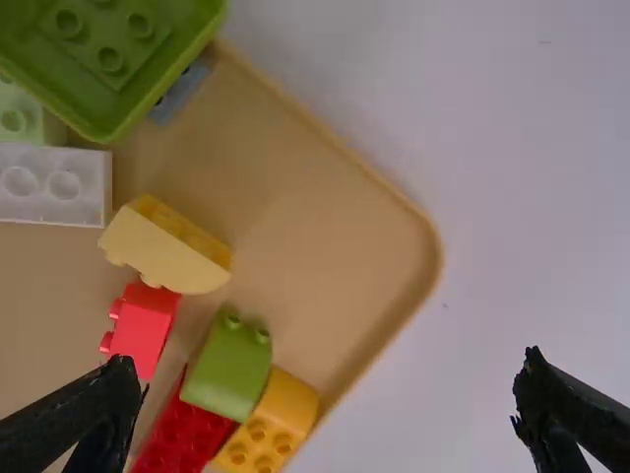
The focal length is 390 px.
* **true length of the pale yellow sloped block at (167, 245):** 5.0 cm
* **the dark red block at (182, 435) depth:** 18.7 cm
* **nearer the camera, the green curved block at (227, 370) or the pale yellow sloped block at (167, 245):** the pale yellow sloped block
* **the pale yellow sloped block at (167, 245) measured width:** 3.3 cm
